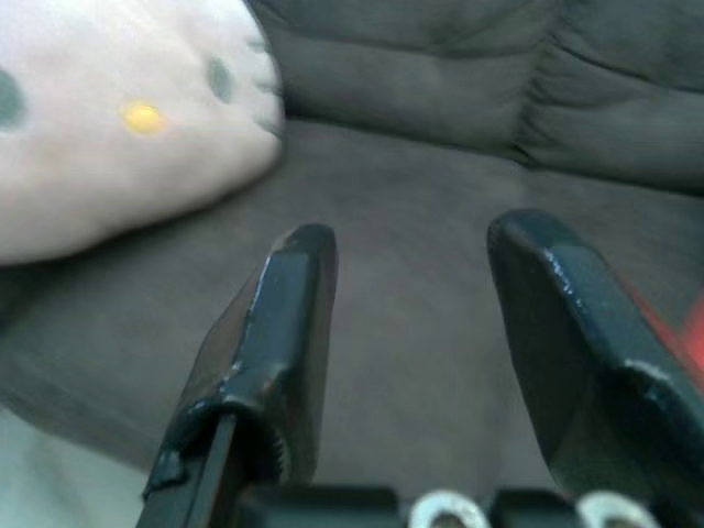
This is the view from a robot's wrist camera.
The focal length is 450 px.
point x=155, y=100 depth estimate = 39.8 cm
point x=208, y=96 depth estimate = 43.9 cm
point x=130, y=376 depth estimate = 39.9 cm
